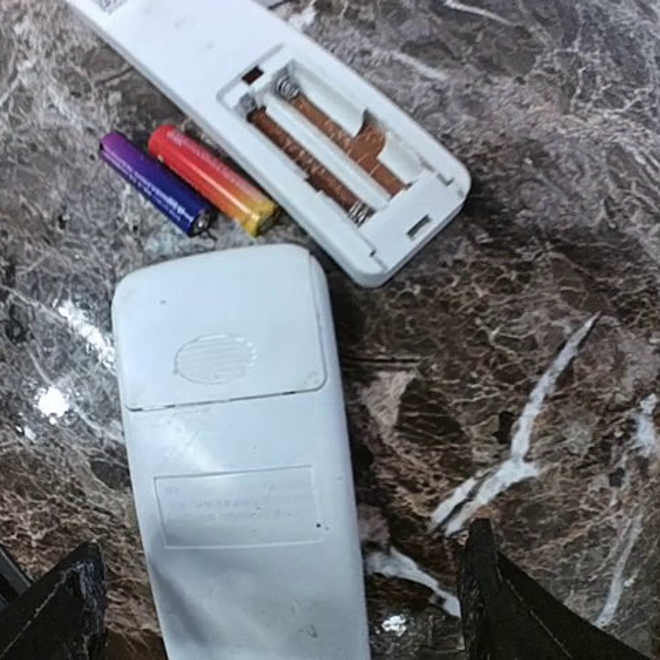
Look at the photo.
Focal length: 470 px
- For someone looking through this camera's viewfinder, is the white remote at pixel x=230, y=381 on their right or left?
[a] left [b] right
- [a] left
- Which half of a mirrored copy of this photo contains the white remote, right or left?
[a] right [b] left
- [a] right
